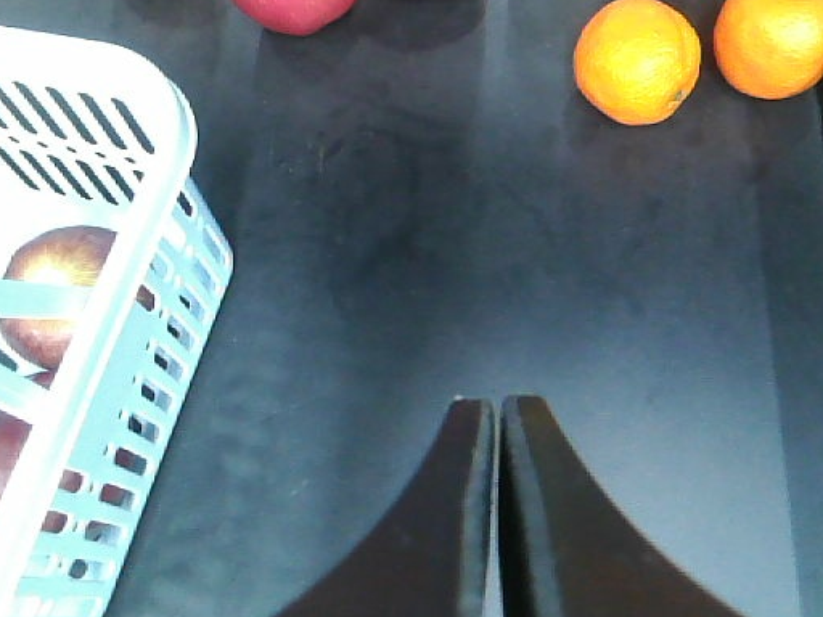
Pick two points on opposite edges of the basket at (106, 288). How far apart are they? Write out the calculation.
Actual span ≈ 27.0 cm
Endpoints: (106, 44), (106, 608)
Apparent span = 608 - 44 = 564 px
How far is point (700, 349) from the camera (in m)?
0.455
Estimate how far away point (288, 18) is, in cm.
50.9
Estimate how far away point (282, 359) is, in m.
0.455
